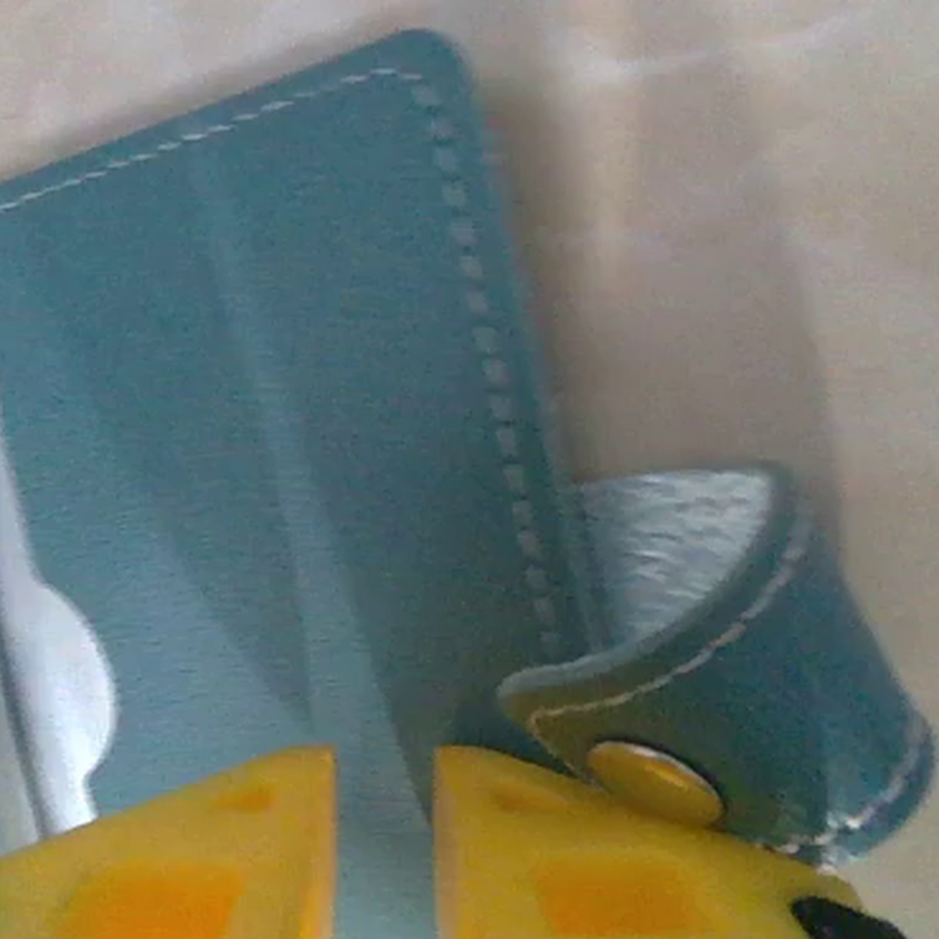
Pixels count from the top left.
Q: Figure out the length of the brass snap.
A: 1.0 cm
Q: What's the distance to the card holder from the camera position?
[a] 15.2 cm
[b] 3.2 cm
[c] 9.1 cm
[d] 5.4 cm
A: [c] 9.1 cm
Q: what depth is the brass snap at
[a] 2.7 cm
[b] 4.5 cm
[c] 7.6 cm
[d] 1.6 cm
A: [c] 7.6 cm
